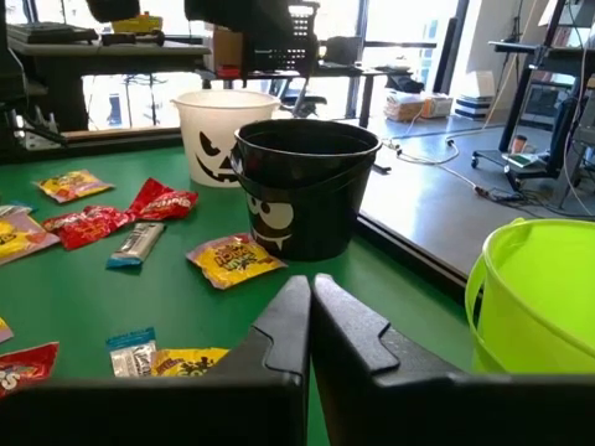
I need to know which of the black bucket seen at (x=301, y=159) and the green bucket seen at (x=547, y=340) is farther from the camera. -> the black bucket
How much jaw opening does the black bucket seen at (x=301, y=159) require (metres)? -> approximately 0.115 m
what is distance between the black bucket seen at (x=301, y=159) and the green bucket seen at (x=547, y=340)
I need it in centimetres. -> approximately 22.9 cm
